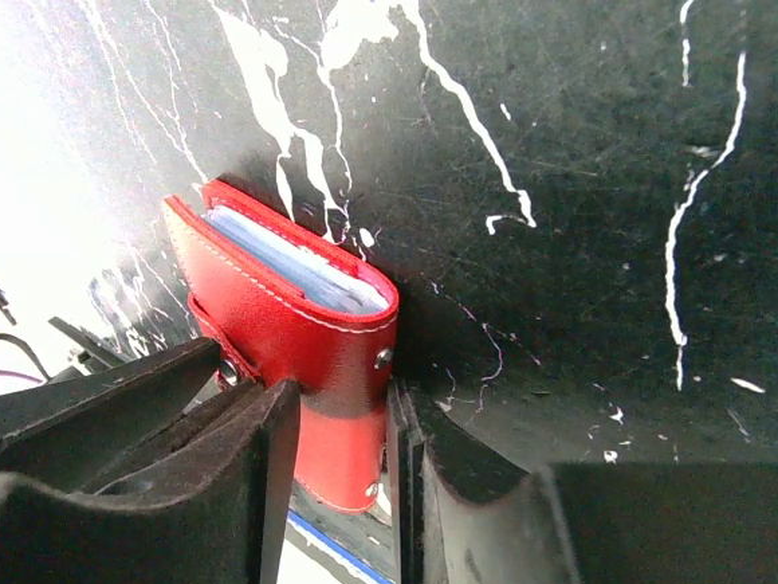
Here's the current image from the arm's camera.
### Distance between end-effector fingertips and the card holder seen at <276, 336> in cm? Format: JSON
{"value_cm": 2.5}

